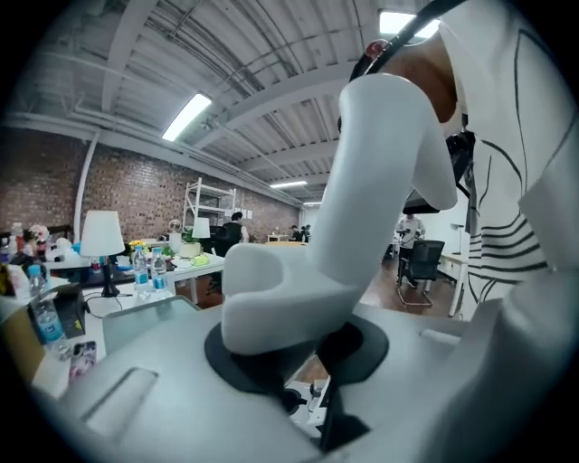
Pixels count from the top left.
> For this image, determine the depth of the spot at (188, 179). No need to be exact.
2.6 meters.
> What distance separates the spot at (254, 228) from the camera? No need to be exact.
Looks like 4.7 meters.
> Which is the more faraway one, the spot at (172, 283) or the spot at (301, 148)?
The spot at (301, 148) is more distant.
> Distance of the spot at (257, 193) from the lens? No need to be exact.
About 4.7 meters from the camera.
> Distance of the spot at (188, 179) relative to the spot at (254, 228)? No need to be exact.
About 2.6 meters, straight-line.
